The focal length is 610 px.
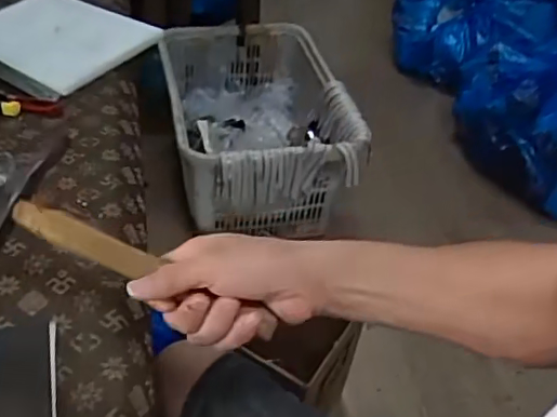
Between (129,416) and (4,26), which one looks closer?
(129,416)

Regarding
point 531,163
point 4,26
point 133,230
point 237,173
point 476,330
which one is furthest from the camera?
point 531,163

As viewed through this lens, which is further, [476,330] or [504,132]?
[504,132]

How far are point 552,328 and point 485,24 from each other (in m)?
2.077

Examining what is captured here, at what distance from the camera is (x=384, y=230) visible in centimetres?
225.6

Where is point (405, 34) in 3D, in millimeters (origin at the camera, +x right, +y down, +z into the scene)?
(471, -653, 2312)

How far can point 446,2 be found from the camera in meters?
2.316

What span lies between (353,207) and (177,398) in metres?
1.614

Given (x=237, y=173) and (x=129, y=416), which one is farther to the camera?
(x=237, y=173)

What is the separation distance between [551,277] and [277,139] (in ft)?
4.479

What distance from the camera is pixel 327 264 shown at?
435 mm

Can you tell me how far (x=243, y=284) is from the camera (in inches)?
16.79

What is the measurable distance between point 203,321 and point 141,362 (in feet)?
0.339

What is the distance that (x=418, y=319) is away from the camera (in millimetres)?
455

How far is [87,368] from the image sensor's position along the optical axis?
18.74 inches

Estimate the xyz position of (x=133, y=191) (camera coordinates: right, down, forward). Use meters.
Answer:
(-0.159, -0.018, 0.660)

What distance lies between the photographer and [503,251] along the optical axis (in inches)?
18.00

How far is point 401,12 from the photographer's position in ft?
7.652

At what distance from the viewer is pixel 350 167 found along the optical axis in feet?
4.823

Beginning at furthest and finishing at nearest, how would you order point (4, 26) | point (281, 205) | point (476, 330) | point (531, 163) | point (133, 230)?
point (531, 163)
point (281, 205)
point (4, 26)
point (133, 230)
point (476, 330)

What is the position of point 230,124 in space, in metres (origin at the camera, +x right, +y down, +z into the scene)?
(-0.133, -0.234, 1.693)

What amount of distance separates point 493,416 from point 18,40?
1.080 m

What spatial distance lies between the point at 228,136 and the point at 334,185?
13.20 inches
